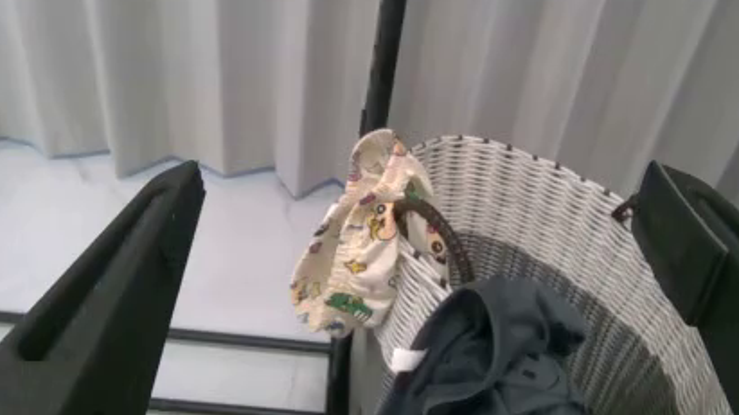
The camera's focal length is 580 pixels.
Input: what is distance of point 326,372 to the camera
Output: It's roughly 0.998 m from the lens.
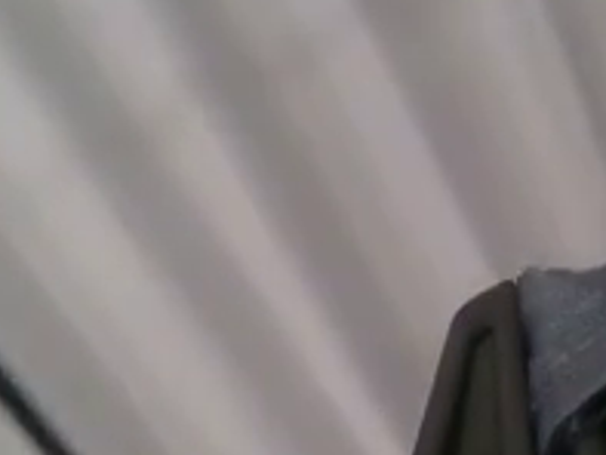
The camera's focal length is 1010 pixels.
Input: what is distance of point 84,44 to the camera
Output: It's roughly 1.246 m from the lens.
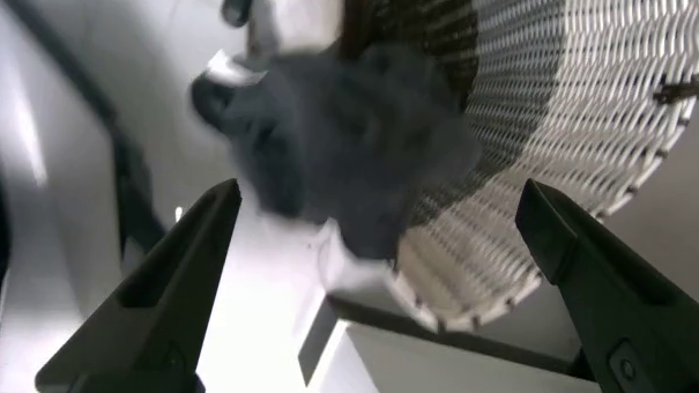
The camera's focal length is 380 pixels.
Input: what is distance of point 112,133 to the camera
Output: It's roughly 0.379 m from the lens.
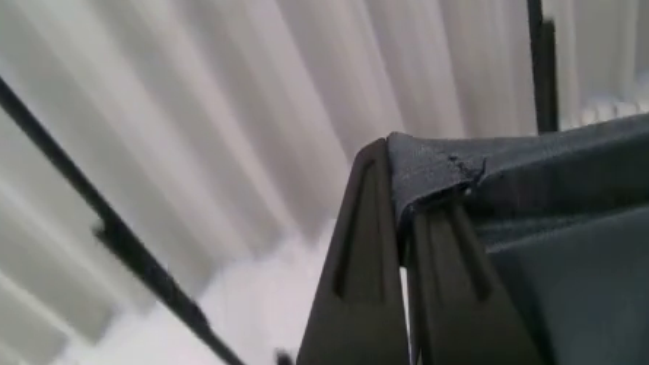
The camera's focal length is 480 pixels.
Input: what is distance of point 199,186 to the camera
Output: It's roughly 1.439 m from the lens.
